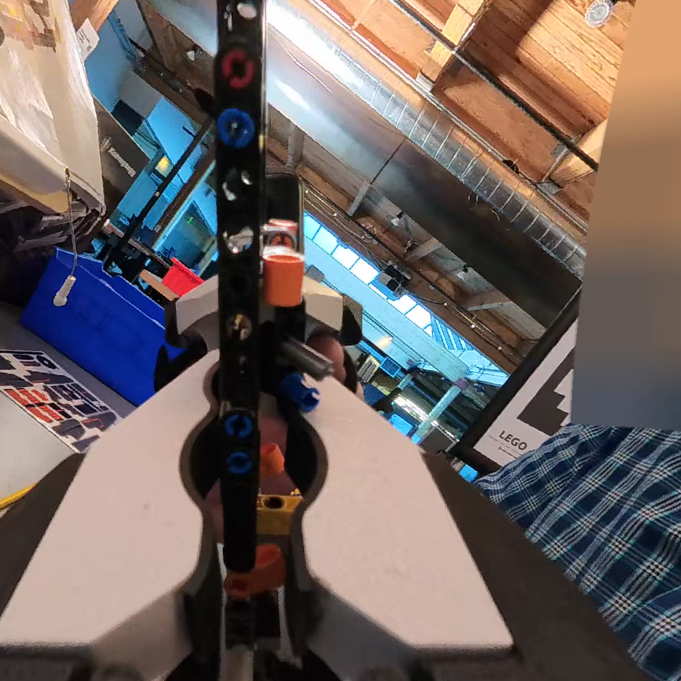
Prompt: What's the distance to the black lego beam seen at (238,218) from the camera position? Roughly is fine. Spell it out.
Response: ninety-four millimetres

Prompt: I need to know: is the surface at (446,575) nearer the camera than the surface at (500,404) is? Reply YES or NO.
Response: YES

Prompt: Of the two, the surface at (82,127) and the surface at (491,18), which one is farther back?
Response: the surface at (491,18)

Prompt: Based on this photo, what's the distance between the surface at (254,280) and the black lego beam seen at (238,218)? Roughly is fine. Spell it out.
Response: eleven millimetres

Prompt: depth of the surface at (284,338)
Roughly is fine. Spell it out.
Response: one hundred nine millimetres

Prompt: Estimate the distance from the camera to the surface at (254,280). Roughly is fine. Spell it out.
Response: ninety-six millimetres

